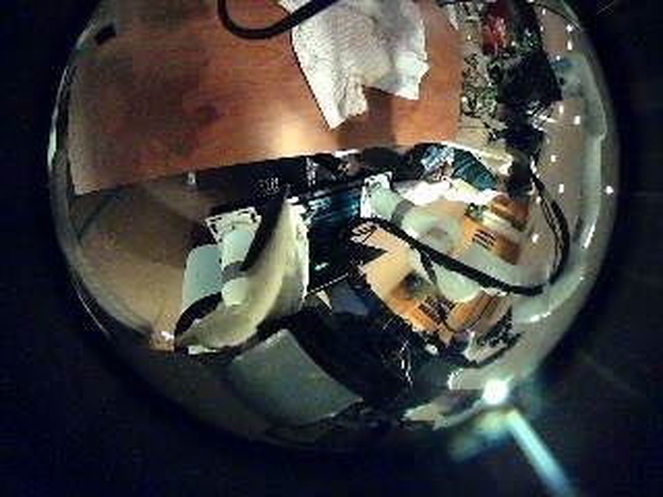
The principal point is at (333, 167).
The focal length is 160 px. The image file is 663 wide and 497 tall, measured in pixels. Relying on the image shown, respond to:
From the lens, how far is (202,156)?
228 mm

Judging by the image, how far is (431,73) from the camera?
46.1 centimetres

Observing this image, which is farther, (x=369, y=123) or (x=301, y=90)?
(x=369, y=123)

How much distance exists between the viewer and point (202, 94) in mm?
198

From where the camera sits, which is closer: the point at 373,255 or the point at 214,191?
the point at 373,255

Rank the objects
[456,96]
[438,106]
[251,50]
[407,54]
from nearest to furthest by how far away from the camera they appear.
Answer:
1. [251,50]
2. [407,54]
3. [438,106]
4. [456,96]

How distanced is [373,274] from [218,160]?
2982 millimetres

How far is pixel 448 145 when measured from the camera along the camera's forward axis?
0.938 metres

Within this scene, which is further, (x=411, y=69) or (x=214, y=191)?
(x=214, y=191)

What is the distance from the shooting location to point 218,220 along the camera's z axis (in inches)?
12.26

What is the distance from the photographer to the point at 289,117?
0.954 ft

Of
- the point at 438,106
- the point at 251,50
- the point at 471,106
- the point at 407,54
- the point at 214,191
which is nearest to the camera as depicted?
the point at 251,50

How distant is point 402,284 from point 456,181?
401.7 centimetres

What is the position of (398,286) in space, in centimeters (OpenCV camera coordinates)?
(176.9, 325.2, 340.8)

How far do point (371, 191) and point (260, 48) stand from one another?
50.9cm

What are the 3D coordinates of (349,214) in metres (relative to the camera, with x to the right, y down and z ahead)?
(0.053, 0.163, 0.533)

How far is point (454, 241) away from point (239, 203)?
55.1 centimetres

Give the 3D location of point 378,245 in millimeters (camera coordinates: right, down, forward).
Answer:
(638, 1124, 2076)

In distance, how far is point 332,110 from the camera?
0.321 metres

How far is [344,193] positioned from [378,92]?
1.028 ft

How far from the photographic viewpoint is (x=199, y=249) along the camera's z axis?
76.2cm

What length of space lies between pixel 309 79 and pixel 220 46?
7.00 inches

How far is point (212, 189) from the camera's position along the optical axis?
2.758 ft
